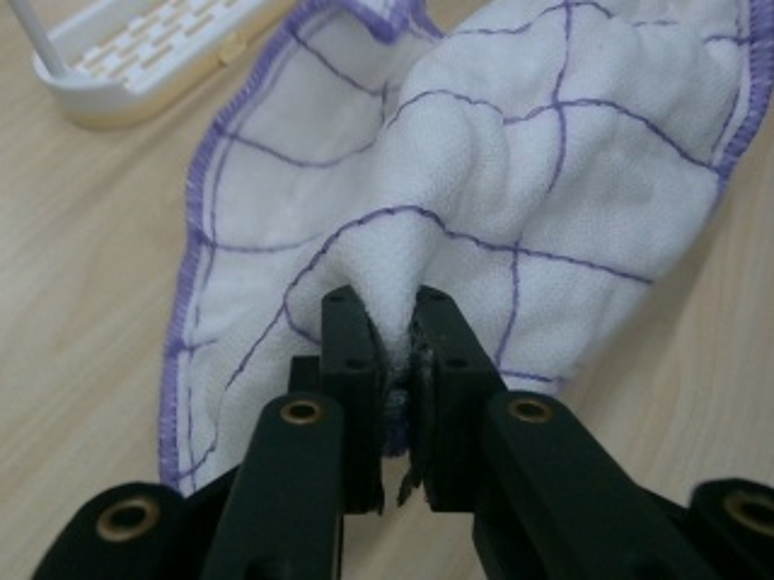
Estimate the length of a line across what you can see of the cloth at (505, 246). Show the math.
Physical span ~ 16.9 cm
Endpoints: (187, 246), (685, 246)
Apparent span = 685 - 187 = 498 px
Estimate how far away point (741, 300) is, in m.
0.19
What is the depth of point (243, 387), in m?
0.13
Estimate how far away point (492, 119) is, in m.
0.13
